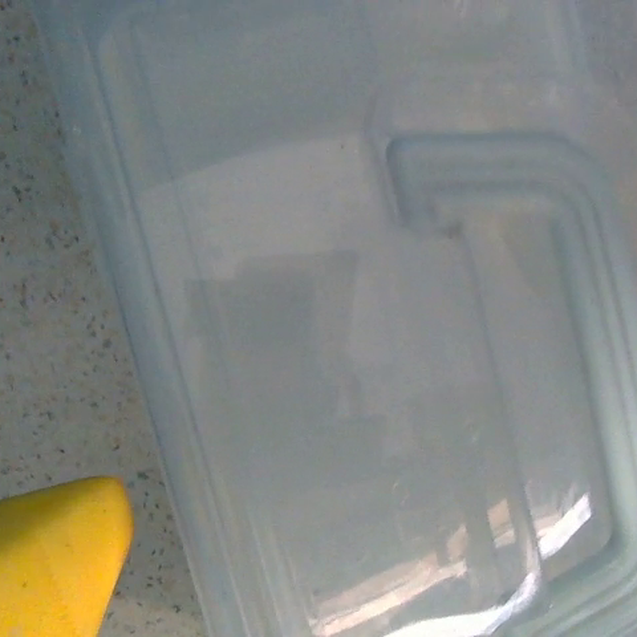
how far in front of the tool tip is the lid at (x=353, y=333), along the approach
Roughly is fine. 6 in
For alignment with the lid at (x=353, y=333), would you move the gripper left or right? Left
